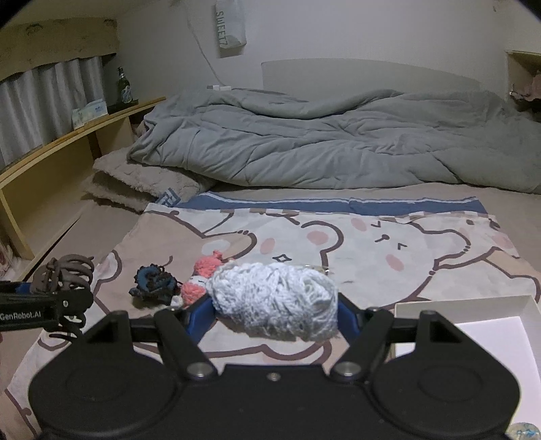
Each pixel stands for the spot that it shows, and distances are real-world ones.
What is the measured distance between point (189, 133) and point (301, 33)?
0.754m

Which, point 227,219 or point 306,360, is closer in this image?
point 306,360

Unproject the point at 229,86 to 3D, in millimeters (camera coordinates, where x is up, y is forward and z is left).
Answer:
(676, 991, 213)

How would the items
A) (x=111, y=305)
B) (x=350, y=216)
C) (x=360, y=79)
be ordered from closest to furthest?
(x=111, y=305), (x=350, y=216), (x=360, y=79)

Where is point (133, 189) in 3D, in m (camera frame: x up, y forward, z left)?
(0.151, 0.730, 0.472)

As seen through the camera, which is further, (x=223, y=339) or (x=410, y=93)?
(x=410, y=93)

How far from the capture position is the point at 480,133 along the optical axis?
0.696m

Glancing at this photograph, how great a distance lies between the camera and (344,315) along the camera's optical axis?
0.351 ft

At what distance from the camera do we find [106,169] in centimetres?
67.9

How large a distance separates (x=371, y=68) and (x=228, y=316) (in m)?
1.237

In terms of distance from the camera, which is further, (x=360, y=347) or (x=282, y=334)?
(x=282, y=334)

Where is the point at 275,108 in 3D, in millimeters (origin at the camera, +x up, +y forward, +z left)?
(504, 912, 3)

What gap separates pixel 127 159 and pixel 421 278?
0.879 meters

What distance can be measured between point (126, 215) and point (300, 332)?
0.788 metres

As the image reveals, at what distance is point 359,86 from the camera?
3.213 feet

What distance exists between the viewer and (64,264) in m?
0.173

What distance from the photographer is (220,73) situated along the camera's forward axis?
1057mm

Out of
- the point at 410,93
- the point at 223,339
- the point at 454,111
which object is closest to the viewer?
the point at 223,339

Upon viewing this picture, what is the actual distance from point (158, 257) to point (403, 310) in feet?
1.628

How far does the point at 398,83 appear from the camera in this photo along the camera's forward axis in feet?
3.038

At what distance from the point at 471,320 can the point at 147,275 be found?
0.557 metres

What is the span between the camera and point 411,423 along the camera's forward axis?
0.034m

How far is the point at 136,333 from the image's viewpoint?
8.0 cm
